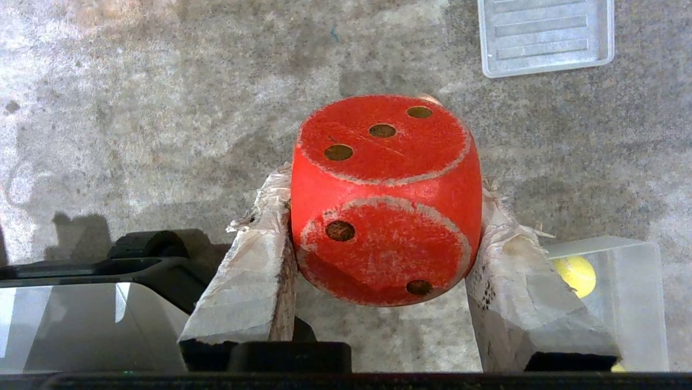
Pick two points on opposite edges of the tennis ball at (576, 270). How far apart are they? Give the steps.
True size ≈ 5.9 cm
Opposite edges: (565, 257), (592, 290)
Size in pixels = √((592 − 565)² + (290 − 257)²) = 43 px
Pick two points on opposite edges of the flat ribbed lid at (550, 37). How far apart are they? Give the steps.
True size ≈ 18.8 cm
Opposite edges: (480, 39), (614, 36)
Size in pixels = √((614 − 480)² + (39 − 36)²) = 134 px
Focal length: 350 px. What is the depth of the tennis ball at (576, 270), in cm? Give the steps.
Distance = focal length × true size ÷ size in pixels = 350 × 5.9 ÷ 43 = 48.0 cm
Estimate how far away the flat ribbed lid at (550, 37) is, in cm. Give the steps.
Distance = focal length × true size ÷ size in pixels = 350 × 18.8 ÷ 134 = 49.1 cm
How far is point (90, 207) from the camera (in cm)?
59.8
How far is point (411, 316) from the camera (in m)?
0.585
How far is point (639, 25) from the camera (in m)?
0.504
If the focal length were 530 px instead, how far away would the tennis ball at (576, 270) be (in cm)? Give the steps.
Distance = focal length × true size ÷ size in pixels = 530 × 5.9 ÷ 43 = 72.7 cm
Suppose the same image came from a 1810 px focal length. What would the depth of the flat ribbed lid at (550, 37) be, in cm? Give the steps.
Distance = focal length × true size ÷ size in pixels = 1810 × 18.8 ÷ 134 = 253.9 cm
